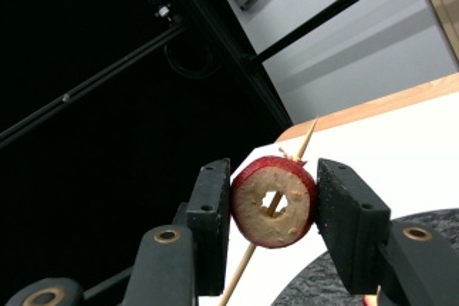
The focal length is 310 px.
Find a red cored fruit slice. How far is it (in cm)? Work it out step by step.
Pixel: (274, 174)
Opposite edges: (274, 157), (274, 246)
Size in the image = 246 − 157 = 89 px
Real size ≈ 2.6 cm
Distance = focal length × real size / size in the image = 310 × 2.6 / 89 = 9.1 cm
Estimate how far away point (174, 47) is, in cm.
144.8
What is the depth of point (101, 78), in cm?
119.7
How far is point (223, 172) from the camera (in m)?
0.093
